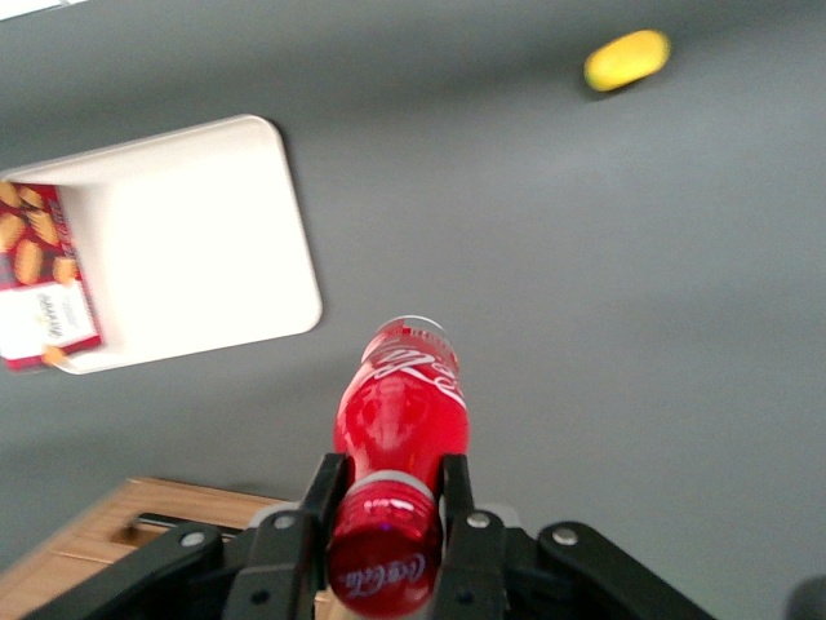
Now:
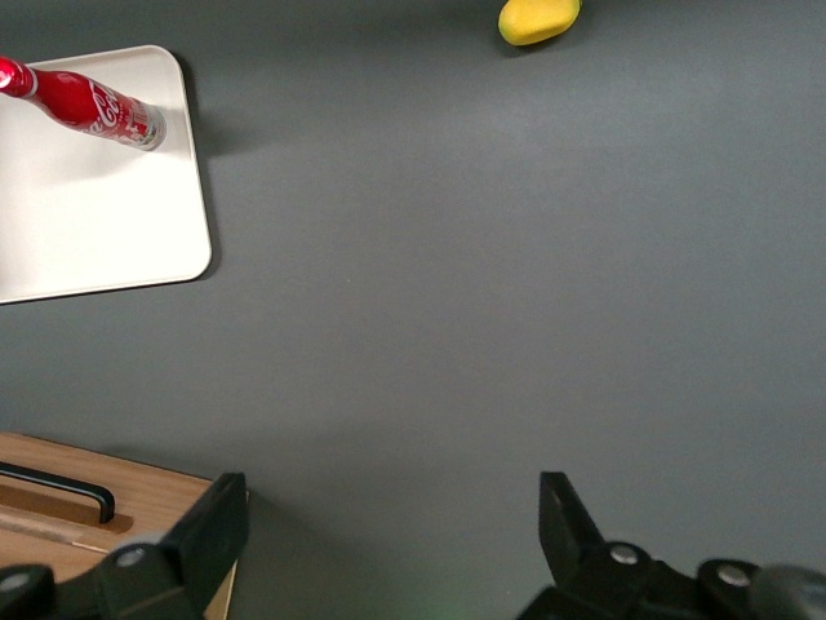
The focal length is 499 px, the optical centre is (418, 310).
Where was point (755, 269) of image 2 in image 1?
out of view
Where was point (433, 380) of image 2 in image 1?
[533, 405]
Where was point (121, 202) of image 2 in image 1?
[231, 264]
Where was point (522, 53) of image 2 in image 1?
[605, 96]
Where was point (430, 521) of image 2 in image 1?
[535, 529]
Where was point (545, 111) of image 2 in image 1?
[630, 150]
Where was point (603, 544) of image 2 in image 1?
on the gripper
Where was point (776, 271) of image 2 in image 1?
out of view
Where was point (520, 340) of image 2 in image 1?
[613, 363]
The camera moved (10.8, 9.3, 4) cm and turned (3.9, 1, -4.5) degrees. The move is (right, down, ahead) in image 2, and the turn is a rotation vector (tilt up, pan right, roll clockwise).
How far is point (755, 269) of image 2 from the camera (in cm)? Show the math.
Match in image 1: out of view, so can't triangulate
Estimated depth ≈ 55.8 cm
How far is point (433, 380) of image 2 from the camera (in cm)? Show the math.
Match in image 1: (533, 405)
Lens distortion: small
Without the rotation = (533, 405) rotated by (-3.9, -1, 4.5) degrees = (516, 449)
Parallax in x = 516 - 433 = 83 px
Pixels from centre = 516 - 418 = 98 px
Depth = (focal length * move right - pixels from centre * move ahead) / parallax = (499 * 10.8 - 98 * 4) / 83 = (5389.2 - 392) / 83 = 4997.2 / 83 = 60.2 cm
